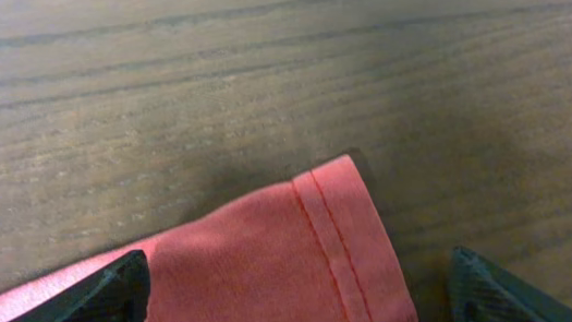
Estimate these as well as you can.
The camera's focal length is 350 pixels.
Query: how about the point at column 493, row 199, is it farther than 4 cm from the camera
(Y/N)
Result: Y
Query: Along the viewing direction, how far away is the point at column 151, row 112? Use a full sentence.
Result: From the lens, the point at column 151, row 112 is about 13.2 cm away.
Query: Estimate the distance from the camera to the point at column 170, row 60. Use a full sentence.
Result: The range from the camera to the point at column 170, row 60 is 13.8 cm.
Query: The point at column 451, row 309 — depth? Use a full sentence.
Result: The distance from the camera to the point at column 451, row 309 is 9.7 cm.
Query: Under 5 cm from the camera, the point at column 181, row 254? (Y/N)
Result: N
